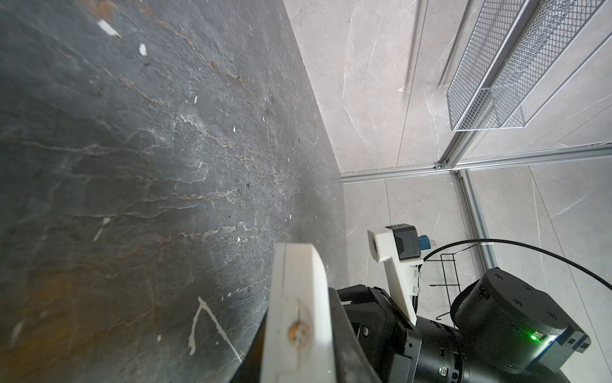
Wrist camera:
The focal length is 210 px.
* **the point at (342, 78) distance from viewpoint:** 0.490 meters
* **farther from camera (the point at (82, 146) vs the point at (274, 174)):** the point at (274, 174)
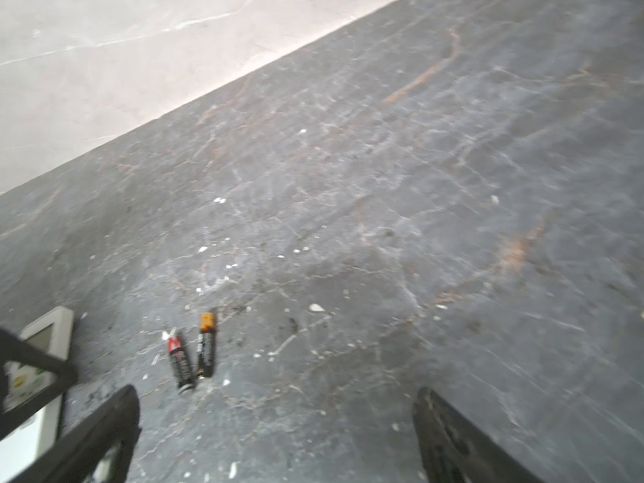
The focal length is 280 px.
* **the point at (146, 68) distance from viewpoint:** 0.369 meters
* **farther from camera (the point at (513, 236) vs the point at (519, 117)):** the point at (519, 117)
